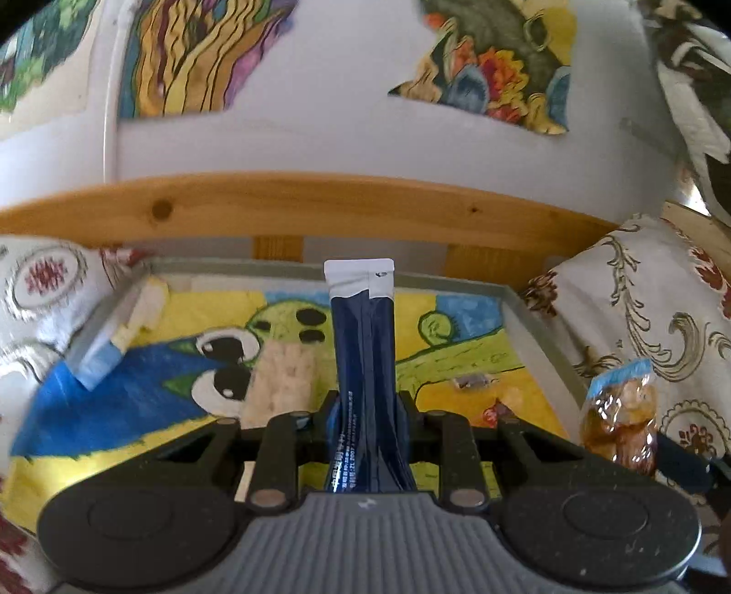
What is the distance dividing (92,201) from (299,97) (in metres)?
0.23

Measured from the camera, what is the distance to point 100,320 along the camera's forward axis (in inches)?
7.69

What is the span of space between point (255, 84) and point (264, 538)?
1.169 feet

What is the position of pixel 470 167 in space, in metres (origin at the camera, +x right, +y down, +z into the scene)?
(0.115, -0.169, 0.346)

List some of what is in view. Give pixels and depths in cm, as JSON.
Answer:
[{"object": "tray", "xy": [534, 329], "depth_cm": 27.2}, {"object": "blue sachet", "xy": [363, 337], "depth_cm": 16.5}]

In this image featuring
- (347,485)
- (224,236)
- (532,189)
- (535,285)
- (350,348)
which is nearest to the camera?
(347,485)

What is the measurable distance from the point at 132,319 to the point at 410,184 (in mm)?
262

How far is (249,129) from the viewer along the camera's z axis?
28.5 cm

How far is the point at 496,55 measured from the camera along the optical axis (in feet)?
0.93

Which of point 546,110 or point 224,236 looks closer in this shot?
point 224,236

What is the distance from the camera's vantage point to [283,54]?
0.829 ft

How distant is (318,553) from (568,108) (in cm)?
49.6

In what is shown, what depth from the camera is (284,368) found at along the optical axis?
0.19m

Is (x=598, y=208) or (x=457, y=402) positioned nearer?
(x=457, y=402)

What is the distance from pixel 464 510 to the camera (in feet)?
0.18

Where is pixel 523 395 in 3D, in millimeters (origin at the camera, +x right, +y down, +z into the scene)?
(118, 60, 235)

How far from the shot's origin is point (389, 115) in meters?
0.30

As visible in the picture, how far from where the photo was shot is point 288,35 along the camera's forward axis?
0.795ft
